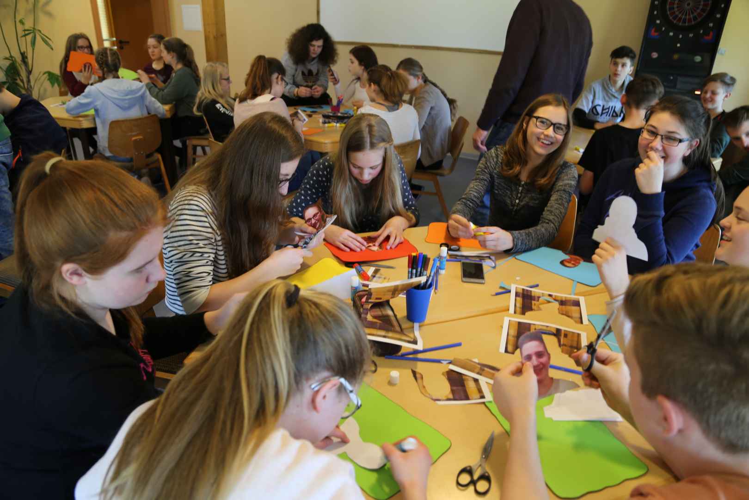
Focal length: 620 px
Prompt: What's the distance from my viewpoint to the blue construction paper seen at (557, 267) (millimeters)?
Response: 1803

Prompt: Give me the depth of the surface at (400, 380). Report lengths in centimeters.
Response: 131.1

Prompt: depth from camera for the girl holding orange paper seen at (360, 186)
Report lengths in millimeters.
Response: 2178

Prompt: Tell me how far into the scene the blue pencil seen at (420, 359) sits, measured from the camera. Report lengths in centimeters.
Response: 137.0

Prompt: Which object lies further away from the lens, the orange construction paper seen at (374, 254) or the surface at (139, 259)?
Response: orange construction paper seen at (374, 254)

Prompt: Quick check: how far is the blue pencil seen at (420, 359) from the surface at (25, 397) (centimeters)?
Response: 76.8

